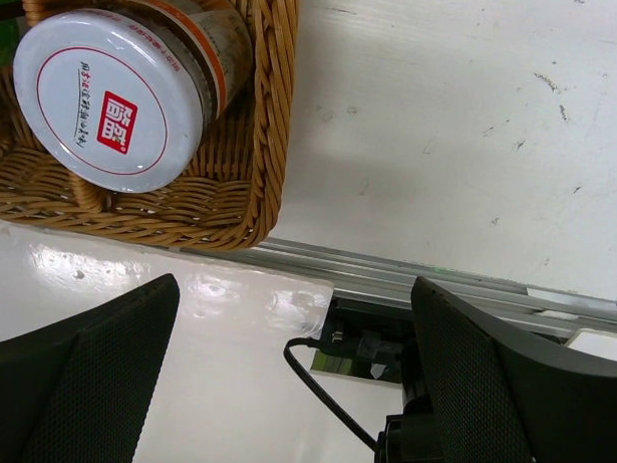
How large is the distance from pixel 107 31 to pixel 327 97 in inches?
5.14

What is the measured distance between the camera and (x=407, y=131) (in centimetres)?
23.3

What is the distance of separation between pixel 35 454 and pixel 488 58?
23.6 cm

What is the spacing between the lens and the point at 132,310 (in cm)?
11.4

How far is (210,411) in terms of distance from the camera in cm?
47.3

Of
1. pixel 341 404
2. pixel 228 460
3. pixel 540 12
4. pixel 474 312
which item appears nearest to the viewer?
pixel 474 312

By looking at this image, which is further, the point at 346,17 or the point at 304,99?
the point at 304,99

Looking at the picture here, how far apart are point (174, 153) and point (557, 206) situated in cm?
23.7

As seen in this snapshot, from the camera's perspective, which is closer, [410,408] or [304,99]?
[304,99]

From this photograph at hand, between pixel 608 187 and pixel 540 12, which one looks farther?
pixel 608 187

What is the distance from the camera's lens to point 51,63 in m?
0.124

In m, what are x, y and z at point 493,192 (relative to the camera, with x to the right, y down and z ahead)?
(0.118, -0.025, 0.251)

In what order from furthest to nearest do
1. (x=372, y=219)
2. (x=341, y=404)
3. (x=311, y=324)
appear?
1. (x=341, y=404)
2. (x=311, y=324)
3. (x=372, y=219)

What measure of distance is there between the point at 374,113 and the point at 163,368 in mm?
350

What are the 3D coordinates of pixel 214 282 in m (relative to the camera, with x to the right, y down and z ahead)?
(-0.078, 0.043, 0.326)

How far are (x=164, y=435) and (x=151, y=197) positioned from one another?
437 millimetres

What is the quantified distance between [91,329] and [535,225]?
10.52 inches

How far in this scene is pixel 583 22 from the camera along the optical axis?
18.9cm

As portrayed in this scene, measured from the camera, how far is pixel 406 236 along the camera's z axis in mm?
281

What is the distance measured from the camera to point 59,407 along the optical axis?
8.1 cm

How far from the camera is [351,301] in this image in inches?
12.79

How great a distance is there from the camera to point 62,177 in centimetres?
24.4

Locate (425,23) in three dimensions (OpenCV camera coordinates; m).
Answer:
(0.059, -0.104, 0.197)
